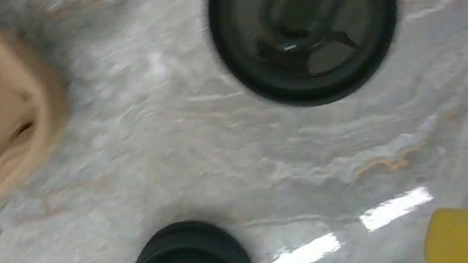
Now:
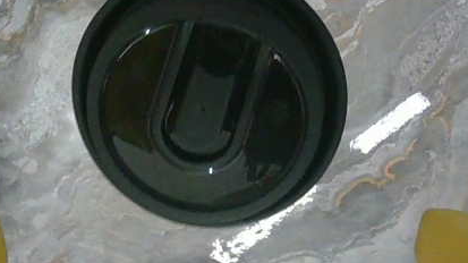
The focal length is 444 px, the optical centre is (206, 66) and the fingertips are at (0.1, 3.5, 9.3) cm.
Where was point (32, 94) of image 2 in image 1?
[125, 33]
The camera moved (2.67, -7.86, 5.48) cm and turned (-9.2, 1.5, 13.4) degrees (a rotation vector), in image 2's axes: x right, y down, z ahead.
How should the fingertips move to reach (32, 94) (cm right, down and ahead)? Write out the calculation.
In image 1: (125, 33)
Lens distortion: small
Without the rotation = (125, 33) rotated by (9.2, -1.5, -13.4) degrees = (97, -18)
Disparity in y = -18 - 94 = -112 px
Pixels from centre = -18 - 66 = -84 px
Depth = (focal length * move down - pixels from centre * move ahead) / disparity = (444 * (-7.86) - (-84) * 5.48) / (-112) = (-3489.84 - (-460.32)) / (-112) = -3029.52 / (-112) = 27.0 cm
Right of the camera = (x - centre x) * depth / focal length = (32 - 206) * 27.0 / 444 = -10.6 cm
Down from the camera = (y - centre y) * depth / focal length = (94 - 66) * 27.0 / 444 = 1.7 cm
From the fingertips = (right, down, depth) - fingertips = (-10.6, 1.7, 27.0) - (0.1, 3.5, 9.3) = (-10.7, -1.8, 17.7) cm
Between the fingers? no
